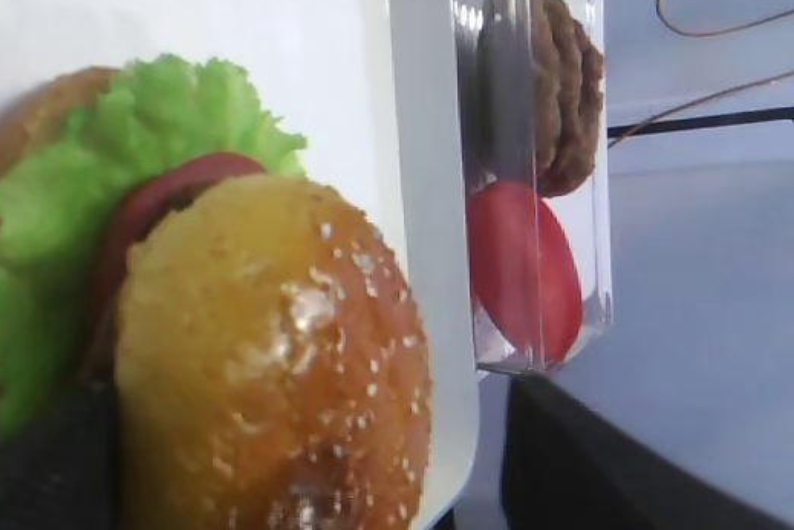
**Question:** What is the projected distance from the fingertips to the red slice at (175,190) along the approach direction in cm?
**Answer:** 3.6 cm.

